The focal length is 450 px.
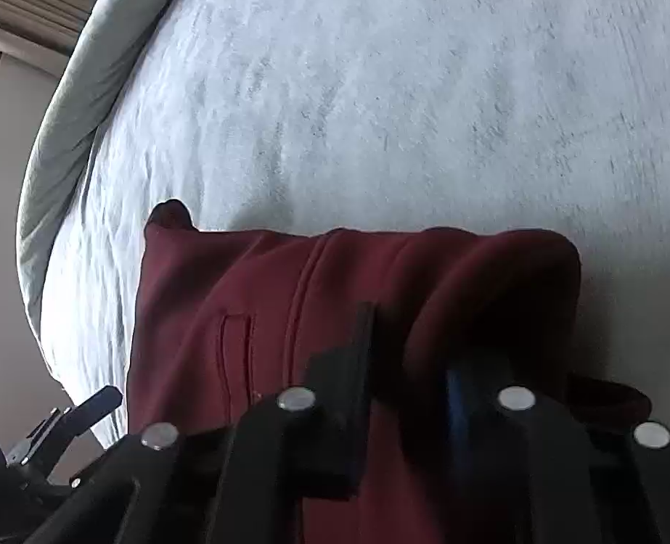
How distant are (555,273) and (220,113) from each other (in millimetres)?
355

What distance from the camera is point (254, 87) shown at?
353 mm

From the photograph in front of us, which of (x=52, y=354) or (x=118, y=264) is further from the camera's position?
(x=52, y=354)

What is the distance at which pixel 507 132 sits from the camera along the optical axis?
0.174m

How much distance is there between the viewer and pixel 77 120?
0.691 metres

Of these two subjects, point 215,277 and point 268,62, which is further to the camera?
point 268,62

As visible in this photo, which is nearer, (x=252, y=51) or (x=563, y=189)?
(x=563, y=189)

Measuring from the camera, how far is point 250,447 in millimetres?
73

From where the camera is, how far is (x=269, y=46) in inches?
13.97

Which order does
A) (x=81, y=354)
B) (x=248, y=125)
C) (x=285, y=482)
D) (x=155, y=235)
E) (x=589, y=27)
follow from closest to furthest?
(x=285, y=482) → (x=589, y=27) → (x=155, y=235) → (x=248, y=125) → (x=81, y=354)

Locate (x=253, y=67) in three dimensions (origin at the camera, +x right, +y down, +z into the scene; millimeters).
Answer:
(-78, -180, 365)

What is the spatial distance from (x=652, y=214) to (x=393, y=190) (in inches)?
5.01

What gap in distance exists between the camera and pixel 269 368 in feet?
0.559

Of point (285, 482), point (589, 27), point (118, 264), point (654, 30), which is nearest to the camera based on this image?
point (285, 482)

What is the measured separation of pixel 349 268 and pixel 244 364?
64 mm

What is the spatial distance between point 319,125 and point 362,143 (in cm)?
4.8

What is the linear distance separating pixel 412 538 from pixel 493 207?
13.1 centimetres

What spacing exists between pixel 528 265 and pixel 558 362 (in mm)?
34

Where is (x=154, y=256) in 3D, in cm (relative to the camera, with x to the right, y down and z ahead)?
(-11.4, -0.7, 26.6)

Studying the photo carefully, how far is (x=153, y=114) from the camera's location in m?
0.533

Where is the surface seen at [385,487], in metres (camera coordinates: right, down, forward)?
(0.012, 0.063, 0.118)

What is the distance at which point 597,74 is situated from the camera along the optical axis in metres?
0.142

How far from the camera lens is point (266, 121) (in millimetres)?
326
